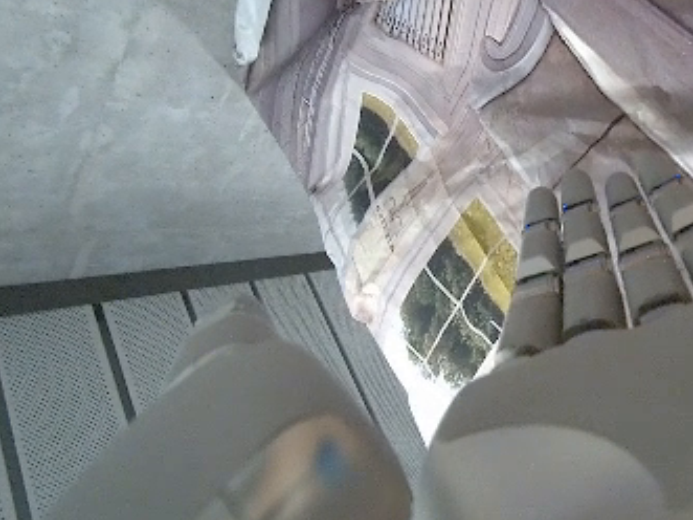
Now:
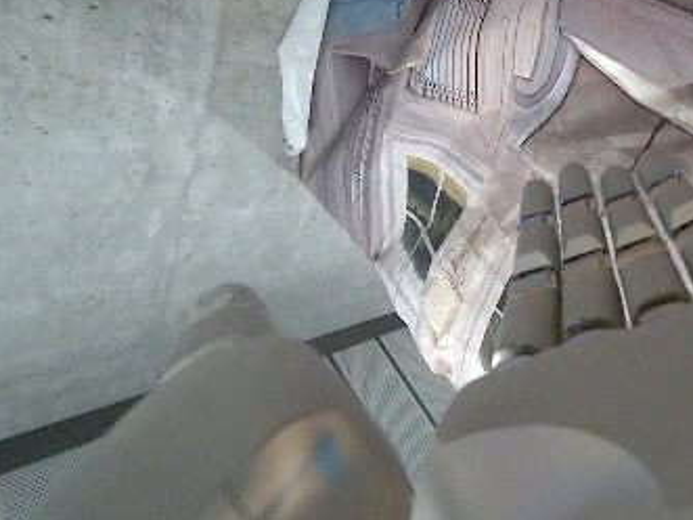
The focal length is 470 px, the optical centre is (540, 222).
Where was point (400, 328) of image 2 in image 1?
[329, 268]
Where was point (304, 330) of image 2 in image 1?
[228, 251]
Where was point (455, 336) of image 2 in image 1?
[380, 286]
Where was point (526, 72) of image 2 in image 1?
[498, 35]
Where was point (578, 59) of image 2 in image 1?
[552, 35]
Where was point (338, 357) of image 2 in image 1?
[260, 286]
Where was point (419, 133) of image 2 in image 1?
[379, 71]
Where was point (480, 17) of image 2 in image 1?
out of view
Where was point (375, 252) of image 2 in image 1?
[314, 185]
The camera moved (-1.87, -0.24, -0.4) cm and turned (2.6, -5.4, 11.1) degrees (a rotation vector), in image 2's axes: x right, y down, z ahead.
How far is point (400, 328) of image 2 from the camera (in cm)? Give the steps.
Same point in image 1: (329, 268)
Lens distortion: small, but non-square pixels can throw off triangulation
Estimated depth ≈ 178.6 cm
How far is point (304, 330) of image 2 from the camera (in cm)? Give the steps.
Same point in image 1: (228, 251)
Lens distortion: small, but non-square pixels can throw off triangulation
Estimated depth ≈ 159.1 cm
